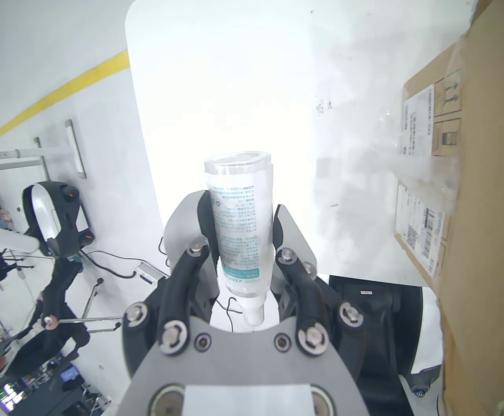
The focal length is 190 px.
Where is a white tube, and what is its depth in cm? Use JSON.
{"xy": [238, 179], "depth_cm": 10.0}
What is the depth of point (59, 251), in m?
1.580
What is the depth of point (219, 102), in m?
0.356
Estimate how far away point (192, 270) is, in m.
0.082
